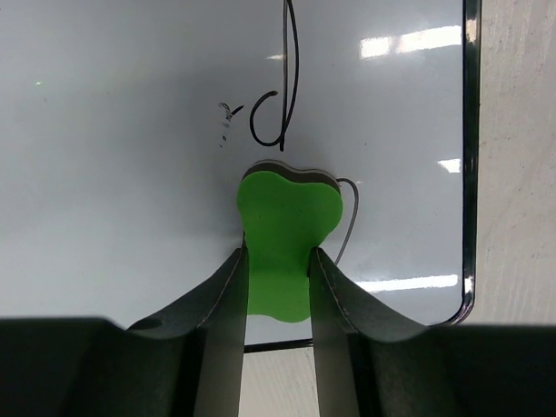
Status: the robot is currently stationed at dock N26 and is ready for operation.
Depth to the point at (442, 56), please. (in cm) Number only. 12.3
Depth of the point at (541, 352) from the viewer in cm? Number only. 3.2
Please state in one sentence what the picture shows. The picture shows a gripper holding a green eraser against a white board marked with dark lines.
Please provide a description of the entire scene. A gripper with two dark fingers holds a green object with a dark grey layer along its top edge against a glossy white board. Dark pen lines and a few smudges are visible on the board, along with several bright reflections. The board has a dark border and rests against a pale surface.
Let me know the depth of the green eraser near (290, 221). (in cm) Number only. 14.3
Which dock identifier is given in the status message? Dock N26
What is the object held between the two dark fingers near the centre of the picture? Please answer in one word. Eraser
